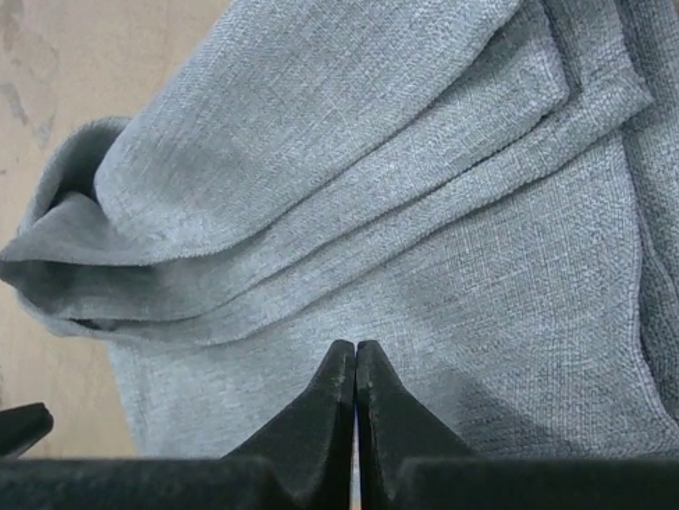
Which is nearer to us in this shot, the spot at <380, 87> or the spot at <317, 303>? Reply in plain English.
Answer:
Between the spot at <380, 87> and the spot at <317, 303>, the one more in the foreground is the spot at <380, 87>.
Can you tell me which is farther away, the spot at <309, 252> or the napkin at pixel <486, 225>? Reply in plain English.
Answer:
From the camera's viewpoint, the farther of the spot at <309, 252> and the napkin at pixel <486, 225> is the spot at <309, 252>.
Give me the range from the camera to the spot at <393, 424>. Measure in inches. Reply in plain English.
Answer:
Relative to the camera, the spot at <393, 424> sits at a depth of 3.5 inches.
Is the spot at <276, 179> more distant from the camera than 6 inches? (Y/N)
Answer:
Y
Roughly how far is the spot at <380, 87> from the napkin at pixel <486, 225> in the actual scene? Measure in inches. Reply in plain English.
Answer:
Between the spot at <380, 87> and the napkin at pixel <486, 225>, the distance is 1.8 inches.
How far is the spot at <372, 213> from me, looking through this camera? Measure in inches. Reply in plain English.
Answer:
The spot at <372, 213> is at a depth of 6.6 inches.
